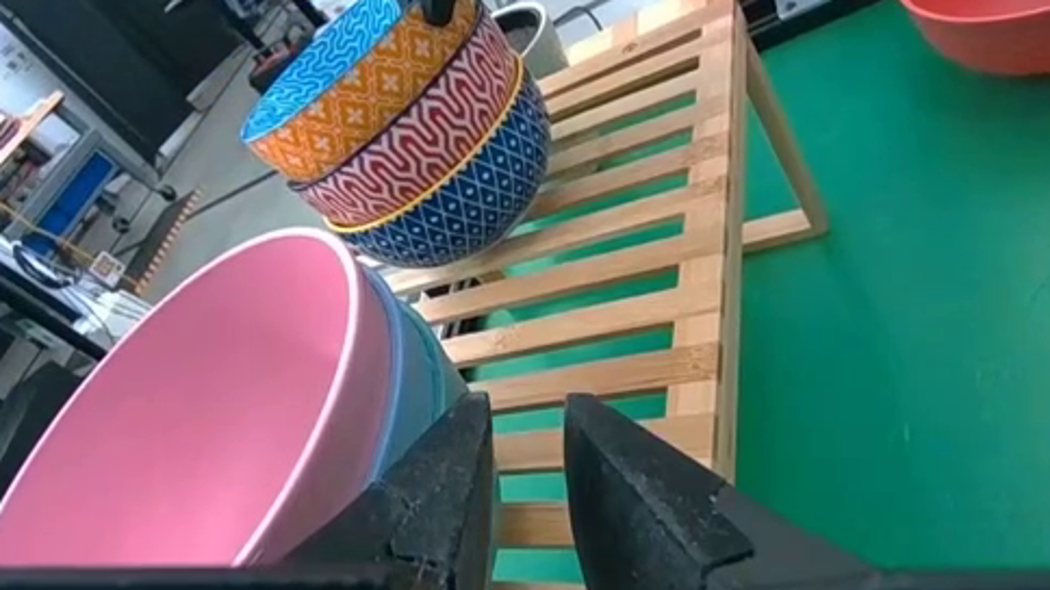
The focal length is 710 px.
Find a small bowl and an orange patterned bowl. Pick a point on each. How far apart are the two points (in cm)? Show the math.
Small bowl: pixel (430, 139), depth ≈ 27.6 cm
Orange patterned bowl: pixel (350, 85), depth ≈ 26.2 cm
Offset across the image ≈ 3.4 cm
Depth offset = 27.6 − 26.2 = 1.4 cm
Distance = √(offset across the image² + depth offset²) = √(3.4² + 1.4²) = 3.7 cm
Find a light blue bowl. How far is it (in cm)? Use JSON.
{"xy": [359, 20], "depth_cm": 33.6}
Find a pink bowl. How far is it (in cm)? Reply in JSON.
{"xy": [205, 454], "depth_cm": 25.2}
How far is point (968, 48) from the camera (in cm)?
39.7
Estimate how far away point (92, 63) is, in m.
4.868
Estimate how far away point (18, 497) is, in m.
0.220
